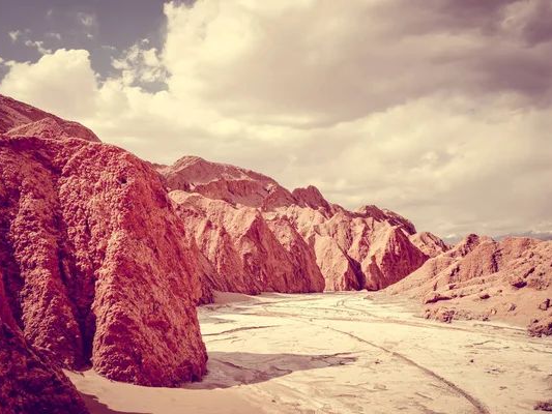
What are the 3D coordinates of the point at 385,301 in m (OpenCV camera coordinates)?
(8.06, 6.98, 27.98)

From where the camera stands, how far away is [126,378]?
5484 mm

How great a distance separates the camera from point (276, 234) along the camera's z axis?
47871 mm

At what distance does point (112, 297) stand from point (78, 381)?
1263mm

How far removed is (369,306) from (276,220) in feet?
86.2

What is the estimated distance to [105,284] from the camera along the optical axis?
5.99 m

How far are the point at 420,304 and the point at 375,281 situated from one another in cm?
2630

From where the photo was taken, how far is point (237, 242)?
38727 mm

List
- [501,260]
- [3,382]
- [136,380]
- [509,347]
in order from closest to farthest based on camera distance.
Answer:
[3,382] → [136,380] → [509,347] → [501,260]

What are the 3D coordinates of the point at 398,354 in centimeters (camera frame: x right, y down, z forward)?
(311, 377, 972)

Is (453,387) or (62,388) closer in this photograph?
(62,388)

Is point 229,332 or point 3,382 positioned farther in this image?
point 229,332

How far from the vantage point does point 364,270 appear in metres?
51.8

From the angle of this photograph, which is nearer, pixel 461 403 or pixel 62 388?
pixel 62 388

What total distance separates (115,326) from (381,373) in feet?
17.6

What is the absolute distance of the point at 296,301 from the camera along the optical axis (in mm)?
28914

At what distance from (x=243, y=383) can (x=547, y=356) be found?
27.9ft

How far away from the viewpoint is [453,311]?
17877mm

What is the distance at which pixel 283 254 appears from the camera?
42.6 meters

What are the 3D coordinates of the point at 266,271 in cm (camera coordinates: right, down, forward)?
(-99, 673, 3905)

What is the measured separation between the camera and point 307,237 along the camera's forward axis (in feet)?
194

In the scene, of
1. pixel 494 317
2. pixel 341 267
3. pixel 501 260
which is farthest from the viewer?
pixel 341 267

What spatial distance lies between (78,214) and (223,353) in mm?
4889
